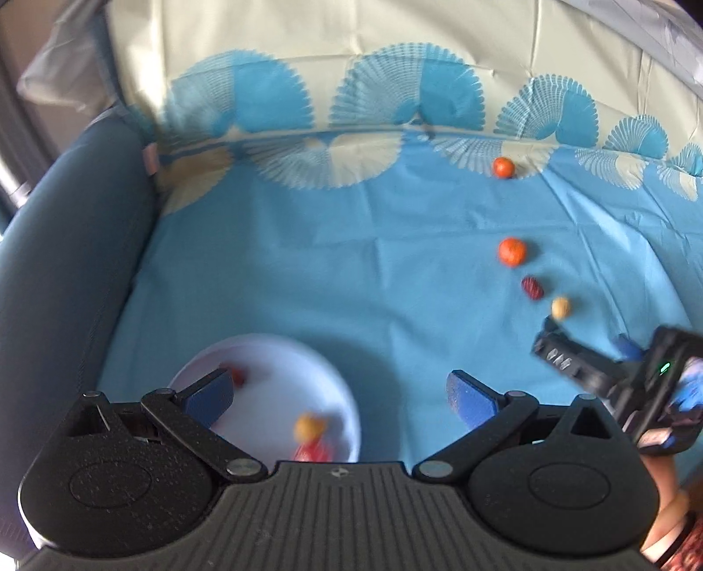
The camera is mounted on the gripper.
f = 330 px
(1) Tell me if point (238, 318) is beyond 17 centimetres from the camera. (yes/no)
Solution: yes
(2) Distance from camera: which is greater, point (396, 303) or point (425, 212)? Reply in plain English.
Solution: When point (396, 303) and point (425, 212) are compared by camera distance, the farther is point (425, 212).
(3) Identify the one closer to the camera: point (530, 345) or point (286, 90). Reply in plain English.
Solution: Out of point (530, 345) and point (286, 90), closest to the camera is point (530, 345).
(4) Camera-wise, point (422, 118) or point (77, 232), which is closer? Reply in plain English.
Solution: Comparing point (422, 118) and point (77, 232), the smaller distance from the camera belongs to point (77, 232).
